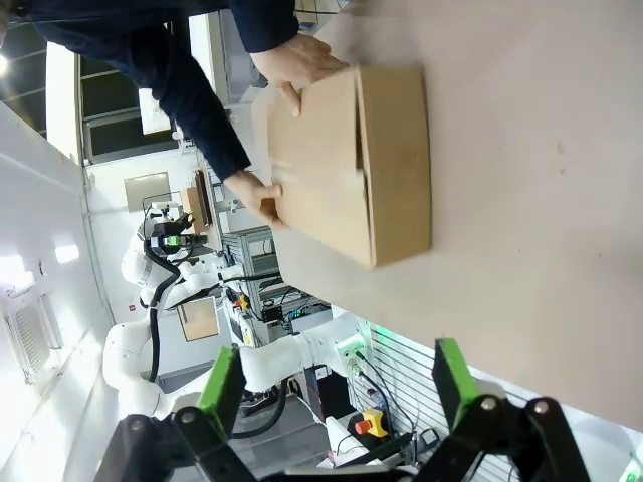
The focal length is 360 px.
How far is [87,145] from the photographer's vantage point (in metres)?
4.737

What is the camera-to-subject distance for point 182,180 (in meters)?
5.524

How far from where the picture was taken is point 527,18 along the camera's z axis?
0.272 metres

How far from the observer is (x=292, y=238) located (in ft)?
3.299

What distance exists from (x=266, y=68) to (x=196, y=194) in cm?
214.0

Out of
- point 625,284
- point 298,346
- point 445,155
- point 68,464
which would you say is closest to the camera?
point 625,284

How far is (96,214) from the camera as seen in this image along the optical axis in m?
4.957

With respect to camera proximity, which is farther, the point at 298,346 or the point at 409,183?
the point at 298,346

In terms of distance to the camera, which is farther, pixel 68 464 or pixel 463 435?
pixel 68 464

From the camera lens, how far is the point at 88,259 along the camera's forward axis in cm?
452.0

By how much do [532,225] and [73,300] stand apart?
4426 mm

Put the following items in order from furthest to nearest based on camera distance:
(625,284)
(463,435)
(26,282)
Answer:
(26,282) → (625,284) → (463,435)

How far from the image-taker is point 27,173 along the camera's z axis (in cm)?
268.2

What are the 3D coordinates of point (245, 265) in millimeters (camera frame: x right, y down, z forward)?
(-494, 106, 2313)

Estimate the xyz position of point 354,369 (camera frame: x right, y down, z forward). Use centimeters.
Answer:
(9.1, 34.1, 99.2)

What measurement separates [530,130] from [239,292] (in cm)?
236.1

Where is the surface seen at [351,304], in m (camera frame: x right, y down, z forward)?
(0.062, 0.118, 0.767)

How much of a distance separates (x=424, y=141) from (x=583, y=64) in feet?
0.787

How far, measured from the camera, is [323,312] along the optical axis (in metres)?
2.646

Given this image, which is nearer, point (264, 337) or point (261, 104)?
point (261, 104)

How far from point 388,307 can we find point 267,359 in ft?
1.331

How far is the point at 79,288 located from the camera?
3820 mm

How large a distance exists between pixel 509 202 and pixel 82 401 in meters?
3.834
